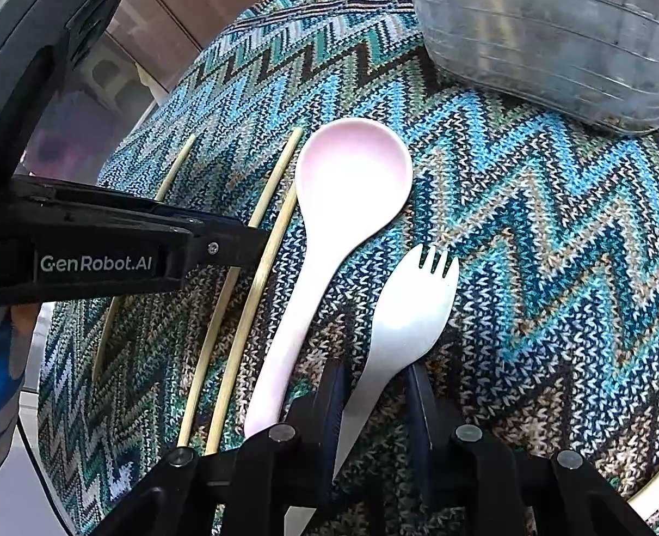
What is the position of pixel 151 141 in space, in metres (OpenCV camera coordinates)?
(-0.159, -0.110, 0.250)

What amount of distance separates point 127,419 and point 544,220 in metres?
0.251

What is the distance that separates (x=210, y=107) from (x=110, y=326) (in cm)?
17.8

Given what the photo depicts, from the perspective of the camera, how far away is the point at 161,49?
0.494m

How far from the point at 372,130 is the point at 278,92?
0.109m

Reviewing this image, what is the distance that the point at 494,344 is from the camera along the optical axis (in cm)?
10.7

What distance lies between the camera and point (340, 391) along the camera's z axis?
0.337 feet

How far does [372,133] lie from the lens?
13.1 cm

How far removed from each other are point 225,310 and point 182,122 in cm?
17.9

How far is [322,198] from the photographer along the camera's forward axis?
141 millimetres

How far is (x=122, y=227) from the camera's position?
0.074 metres

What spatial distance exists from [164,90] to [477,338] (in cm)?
87.1

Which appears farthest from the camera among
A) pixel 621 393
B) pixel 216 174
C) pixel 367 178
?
pixel 216 174

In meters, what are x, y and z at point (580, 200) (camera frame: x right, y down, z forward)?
(0.102, -0.030, 0.108)

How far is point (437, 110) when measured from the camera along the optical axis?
150 mm

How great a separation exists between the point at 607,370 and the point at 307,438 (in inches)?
4.16

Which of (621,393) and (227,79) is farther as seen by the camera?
(227,79)

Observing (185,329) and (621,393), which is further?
(185,329)

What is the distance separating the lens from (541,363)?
98 millimetres

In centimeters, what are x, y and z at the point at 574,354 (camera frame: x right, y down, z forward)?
(8.6, 3.1, 9.3)

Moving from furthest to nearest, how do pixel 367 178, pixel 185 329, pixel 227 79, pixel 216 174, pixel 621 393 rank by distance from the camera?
pixel 227 79
pixel 216 174
pixel 185 329
pixel 367 178
pixel 621 393

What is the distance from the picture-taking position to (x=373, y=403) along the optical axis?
118 millimetres

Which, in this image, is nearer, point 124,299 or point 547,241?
point 547,241
